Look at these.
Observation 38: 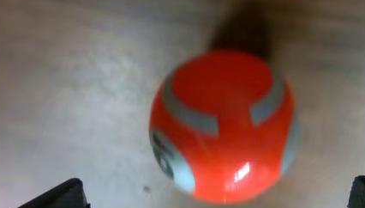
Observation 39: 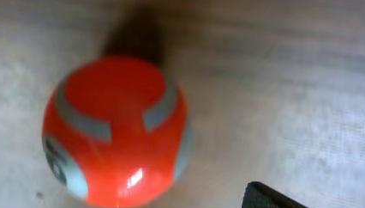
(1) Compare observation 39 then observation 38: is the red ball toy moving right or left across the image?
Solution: right
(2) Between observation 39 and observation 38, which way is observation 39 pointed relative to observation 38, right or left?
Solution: right
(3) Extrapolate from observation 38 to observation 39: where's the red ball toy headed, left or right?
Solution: left
